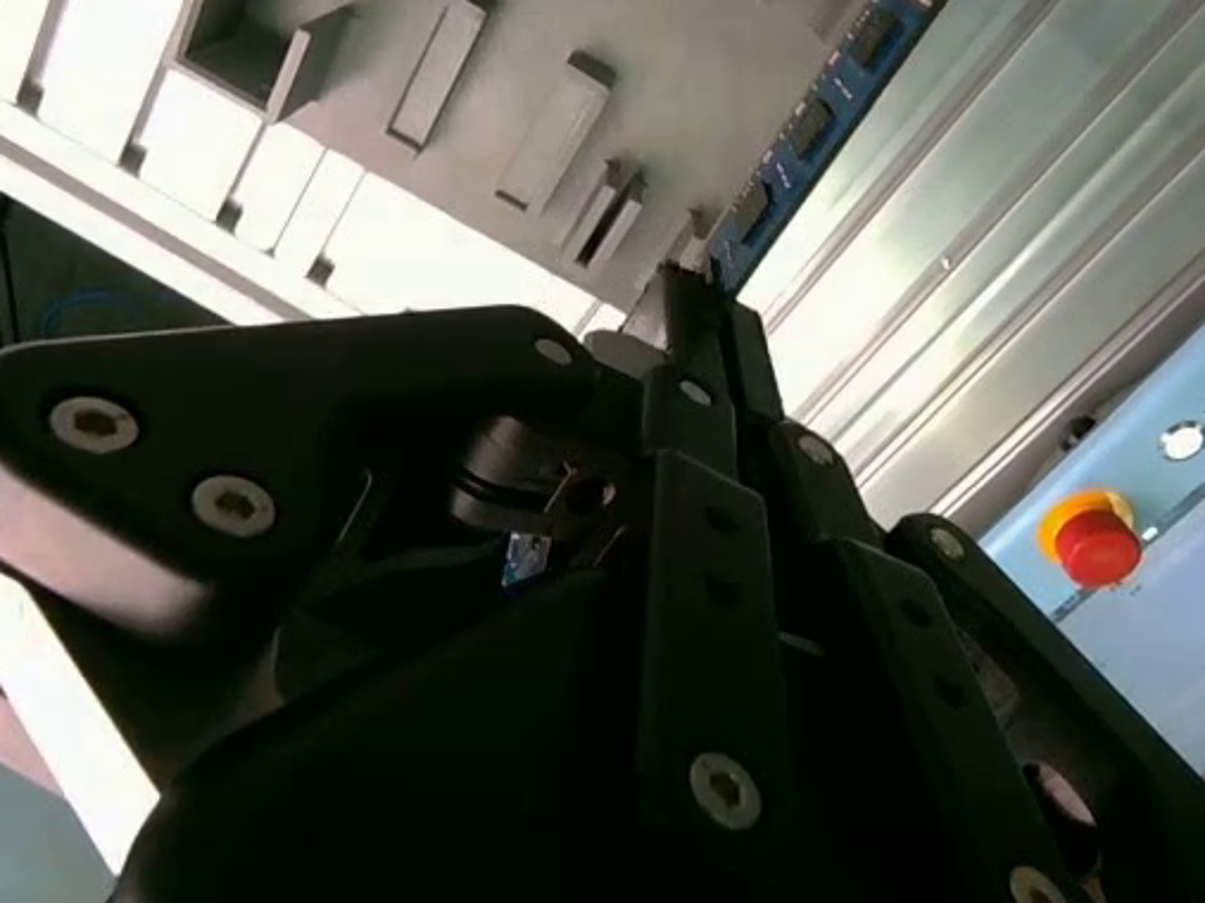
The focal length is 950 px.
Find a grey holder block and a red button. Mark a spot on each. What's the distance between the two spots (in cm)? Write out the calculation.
Grey holder block: pixel (272, 67), depth ≈ 31.3 cm
Red button: pixel (1096, 542), depth ≈ 35.2 cm
Gap in the image plane ≈ 33.8 cm
Depth gap = 35.2 - 31.3 = 3.9 cm
Straight-line distance = √(gap in the image plane² + depth gap²) = √(33.8² + 3.9²) = 34.0 cm
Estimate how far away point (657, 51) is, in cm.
31.9
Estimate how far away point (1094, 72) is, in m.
0.323
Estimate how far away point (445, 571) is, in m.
0.106
